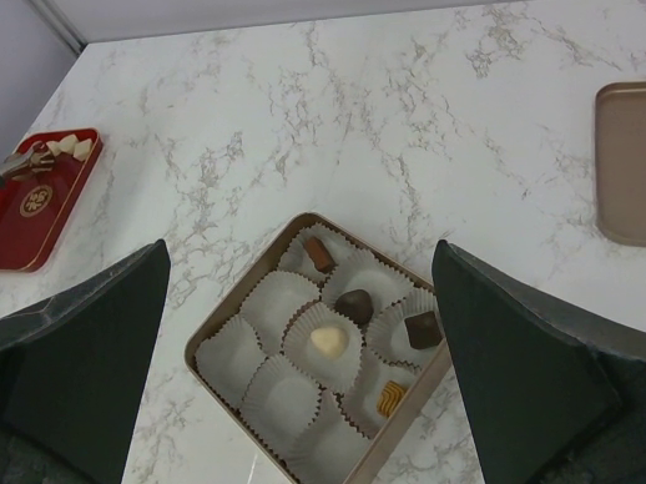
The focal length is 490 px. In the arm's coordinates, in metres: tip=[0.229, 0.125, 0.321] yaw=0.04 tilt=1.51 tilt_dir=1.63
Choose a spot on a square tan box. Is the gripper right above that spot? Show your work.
Square tan box: pixel (394, 429)
Going straight down, the gripper lands at: (430, 437)
Gap right in the image ≈ -0.021 m
Gap up in the image ≈ 0.001 m
Image right, in the arm's axes = (cos(yaw), sin(yaw)) = (cos(0.04), sin(0.04)) = (0.999, 0.040)
Image up, in the arm's axes = (-sin(yaw), cos(yaw)) = (-0.040, 0.999)
Move = gap right · image right + gap up · image up = -0.021 · (0.999, 0.040) + 0.001 · (-0.040, 0.999) = (-0.021, 0.000) m
New position = tip + move = (0.229, 0.125) + (-0.021, 0.000) = (0.208, 0.125) m
Length of the move = √((-0.021)² + 0.000²) = 0.021 m
Lined up (within 0.02 m)? 0.021 ≥ 0.02, so no
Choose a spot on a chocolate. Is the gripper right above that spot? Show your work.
Chocolate: pixel (424, 333)
Going straight down, the gripper lands at: (430, 437)
Gap right in the image ≈ 0.010 m
Gap up in the image ≈ 0.077 m
Image right, in the arm's axes = (cos(yaw), sin(yaw)) = (cos(0.04), sin(0.04)) = (0.999, 0.040)
Image up, in the arm's axes = (-sin(yaw), cos(yaw)) = (-0.040, 0.999)
Move = gap right · image right + gap up · image up = 0.010 · (0.999, 0.040) + 0.077 · (-0.040, 0.999) = (0.007, 0.077) m
New position = tip + move = (0.229, 0.125) + (0.007, 0.077) = (0.236, 0.202) m
Length of the move = √(0.007² + 0.077²) = 0.077 m
Lined up (within 0.02 m)? 0.077 ≥ 0.02, so no
